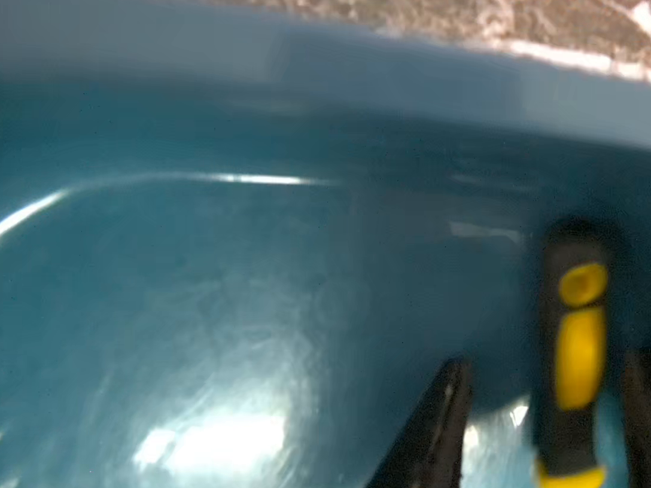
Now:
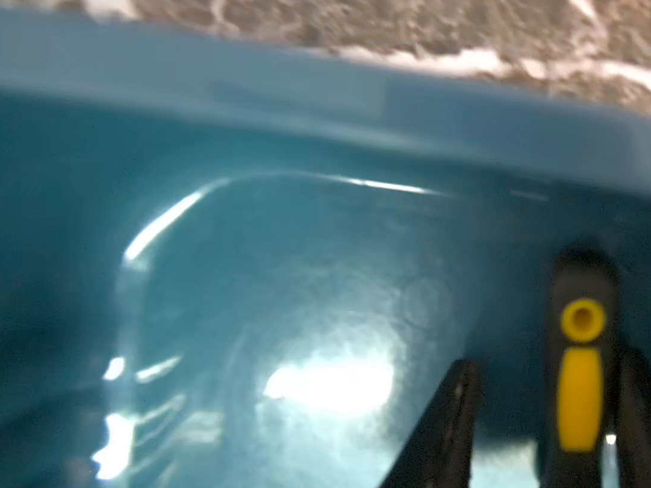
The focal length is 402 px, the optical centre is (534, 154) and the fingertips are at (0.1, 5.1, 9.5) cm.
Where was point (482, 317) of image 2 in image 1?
[408, 309]
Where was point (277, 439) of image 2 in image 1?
out of view
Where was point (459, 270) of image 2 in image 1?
[377, 264]
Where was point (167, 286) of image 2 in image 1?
out of view
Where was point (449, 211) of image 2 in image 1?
[363, 202]
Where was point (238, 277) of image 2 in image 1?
[93, 306]
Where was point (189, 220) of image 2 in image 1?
[12, 245]
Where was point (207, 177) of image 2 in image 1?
[39, 190]
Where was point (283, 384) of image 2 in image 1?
[170, 425]
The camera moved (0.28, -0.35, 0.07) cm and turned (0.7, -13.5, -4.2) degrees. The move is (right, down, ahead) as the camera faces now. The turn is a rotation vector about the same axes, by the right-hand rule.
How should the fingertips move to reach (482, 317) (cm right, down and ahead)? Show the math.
In image 1: (408, 309)
Lens distortion: small
Without the rotation = (408, 309) rotated by (-0.7, 13.5, 4.2) degrees = (496, 301)
Parallax in y = 301 - 317 = -16 px
Pixels from centre = 301 - 154 = 147 px
Depth = (focal length · move down - pixels from centre · move ahead) / parallax = (402 · (-0.35) - 147 · 0.07) / (-16) = (-140.7 - 10.29) / (-16) = -150.99 / (-16) = 9.4 cm
Right of the camera ≈ -1.2 cm
Down from the camera ≈ 3.6 cm
Offset = (right, down, depth) - fingertips = (-1.2, 3.6, 9.4) - (0.1, 5.1, 9.5) = (-1.3, -1.5, -0.1) cm
Is that point where the fingertips would close? maybe
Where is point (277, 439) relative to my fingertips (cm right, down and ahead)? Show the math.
In image 1: out of view, so can't triangulate
Depth ≈ 9.3 cm
Right of the camera ≈ -6.0 cm
Down from the camera ≈ 6.2 cm
Offset = (right, down, depth) - fingertips = (-6.0, 6.2, 9.3) - (0.1, 5.1, 9.5) = (-6.1, 1.1, -0.2) cm
Is that point where the fingertips would close? no
